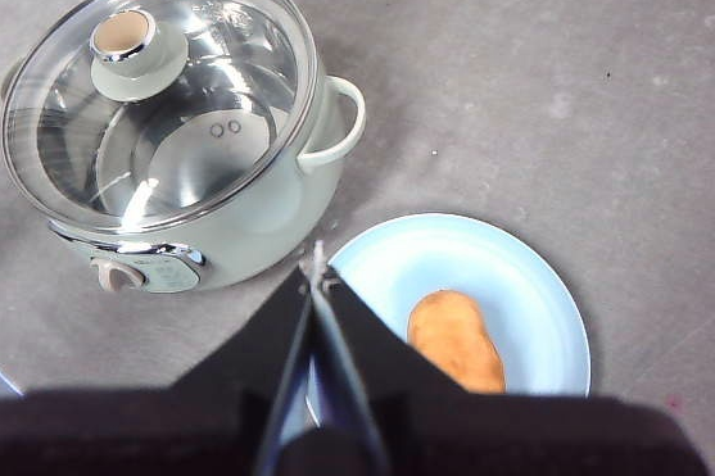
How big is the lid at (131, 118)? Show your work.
Actual size ≈ 23.2 cm
Opposite edges: (27, 196), (289, 0)
Size in pixels = sqrt((289 - 27)^2 + (196 - 0)^2) = 327 px
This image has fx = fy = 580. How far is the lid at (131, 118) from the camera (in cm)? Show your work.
Depth = focal length * actual size / size in pixels = 580 * 23.2 / 327 = 41.1 cm
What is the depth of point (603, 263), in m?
0.439
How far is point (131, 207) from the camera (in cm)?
48.7
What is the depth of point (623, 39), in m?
0.531
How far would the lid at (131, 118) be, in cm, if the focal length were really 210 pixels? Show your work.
Depth = focal length * actual size / size in pixels = 210 * 23.2 / 327 = 14.9 cm
